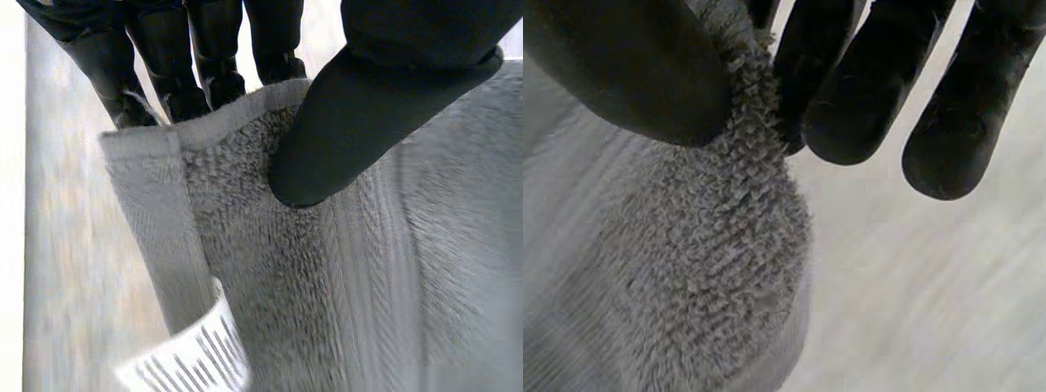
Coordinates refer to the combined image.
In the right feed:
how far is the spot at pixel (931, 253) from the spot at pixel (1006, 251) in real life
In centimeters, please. 7.6 centimeters.
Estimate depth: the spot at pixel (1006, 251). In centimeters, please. 55.7 centimeters.
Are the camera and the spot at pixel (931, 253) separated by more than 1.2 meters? Nope.
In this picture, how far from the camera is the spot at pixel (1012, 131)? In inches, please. 22.6 inches.
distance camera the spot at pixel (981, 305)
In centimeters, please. 54.9 centimeters.
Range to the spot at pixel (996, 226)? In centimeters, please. 56.1 centimeters.
